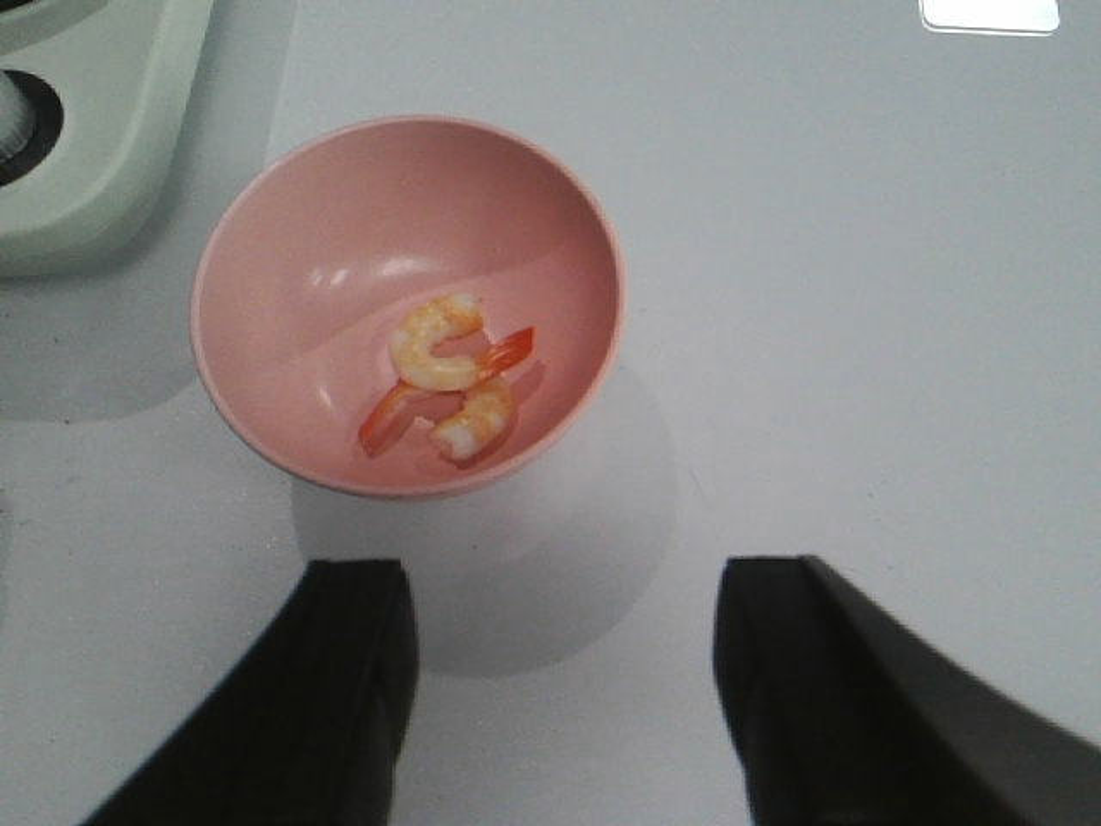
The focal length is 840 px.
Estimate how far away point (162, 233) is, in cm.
34.6
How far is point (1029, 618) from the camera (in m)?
0.287
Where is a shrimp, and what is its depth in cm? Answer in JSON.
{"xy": [453, 317], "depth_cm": 31.1}
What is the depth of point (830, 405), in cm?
31.7
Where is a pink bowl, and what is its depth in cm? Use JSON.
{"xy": [384, 215], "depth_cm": 31.2}
